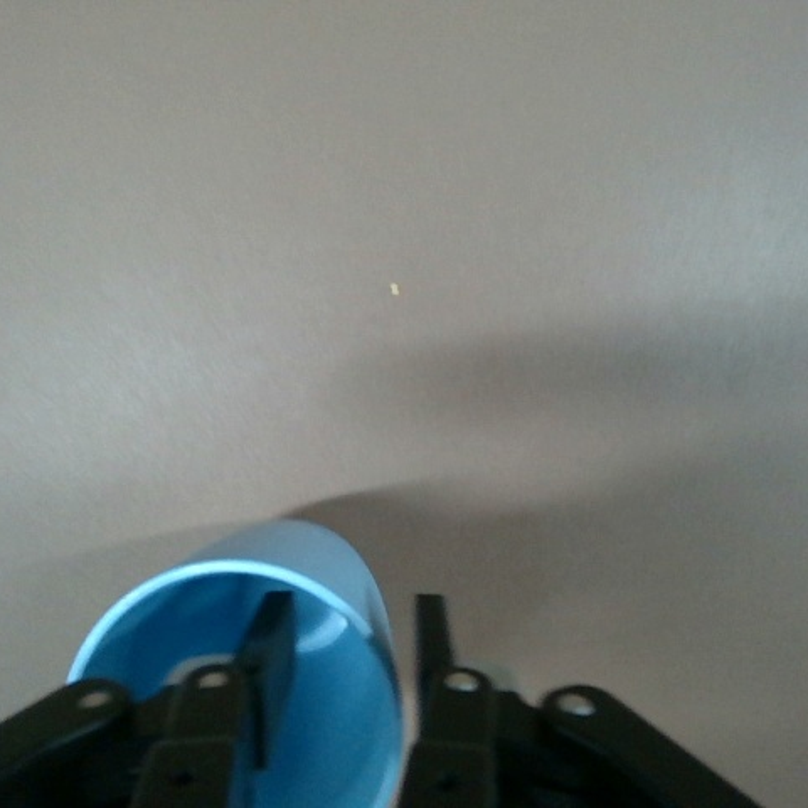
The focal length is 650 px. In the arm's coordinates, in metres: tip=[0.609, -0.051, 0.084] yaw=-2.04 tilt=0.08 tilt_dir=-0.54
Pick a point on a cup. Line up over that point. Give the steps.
Cup: at (332, 583)
Going straight down, the gripper lands at: (365, 581)
Offset right in the image ~ -0.004 m
Offset up in the image ~ 0.021 m
Image right, in the arm's axes = (cos(yaw), sin(yaw)) = (cos(-2.04), sin(-2.04)) = (-0.452, -0.892)
Image up, in the arm's axes = (-sin(yaw), cos(yaw)) = (0.892, -0.452)
Move = offset right * image right + offset up * image up = -0.004 * (-0.452, -0.892) + 0.021 * (0.892, -0.452) = (0.021, -0.006) m
Goal = tip + move = (0.609, -0.051) + (0.021, -0.006) = (0.630, -0.057) m
Distance to move = sqrt(0.021**2 + (-0.006)**2) = 0.022 m
Lined up before moving (within 0.02 m)? 0.022 >= 0.02, so no
